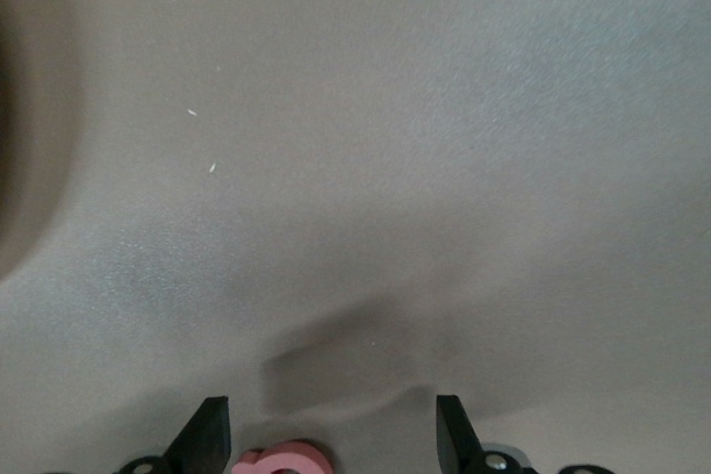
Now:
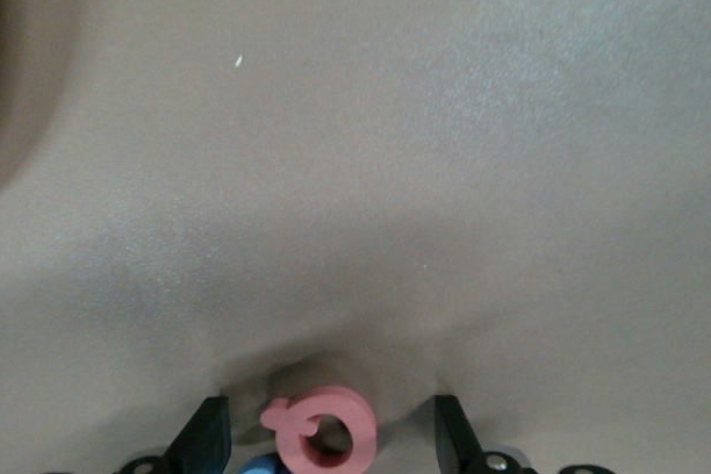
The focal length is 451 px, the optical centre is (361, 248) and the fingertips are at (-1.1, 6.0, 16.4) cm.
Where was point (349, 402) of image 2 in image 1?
[308, 460]
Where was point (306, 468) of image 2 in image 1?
out of view
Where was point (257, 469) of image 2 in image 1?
out of view
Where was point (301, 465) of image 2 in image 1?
out of view
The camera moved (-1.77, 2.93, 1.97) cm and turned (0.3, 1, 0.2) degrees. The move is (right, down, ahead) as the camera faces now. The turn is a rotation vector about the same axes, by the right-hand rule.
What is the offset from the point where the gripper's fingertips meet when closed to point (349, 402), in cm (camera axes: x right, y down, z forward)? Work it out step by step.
In image 1: (308, 460)
Lens distortion: small
Corrected for the turn = (308, 460) rotated by (-0.3, -1, -0.2) degrees = (301, 464)
Parallax in y = 464 - 402 = 62 px
Pixels from centre = 464 - 248 = 216 px
Depth = (focal length * move down - pixels from centre * move ahead) / parallax = (451 * 2.93 - 216 * 1.97) / 62 = (1321.43 - 425.52) / 62 = 895.91 / 62 = 14.5 cm
Right of the camera = (x - centre x) * depth / focal length = (349 - 361) * 14.5 / 451 = -0.4 cm
Down from the camera = (y - centre y) * depth / focal length = (402 - 248) * 14.5 / 451 = 5.0 cm
From the fingertips = (right, down, depth) - fingertips = (-0.4, 5.0, 14.5) - (-1.1, 6.0, 16.4) = (0.7, -1.0, -1.9) cm
Between the fingers? maybe
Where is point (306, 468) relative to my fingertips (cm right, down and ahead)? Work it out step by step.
In image 1: out of view, so can't triangulate
Estimated depth ≈ 14.4 cm
Right of the camera = (x - centre x) * depth / focal length = (306 - 361) * 14.4 / 451 = -1.8 cm
Down from the camera = (y - centre y) * depth / focal length = (468 - 248) * 14.4 / 451 = 7.0 cm
From the fingertips = (right, down, depth) - fingertips = (-1.8, 7.0, 14.4) - (-1.1, 6.0, 16.4) = (-0.7, 1.0, -2.0) cm
Between the fingers? yes
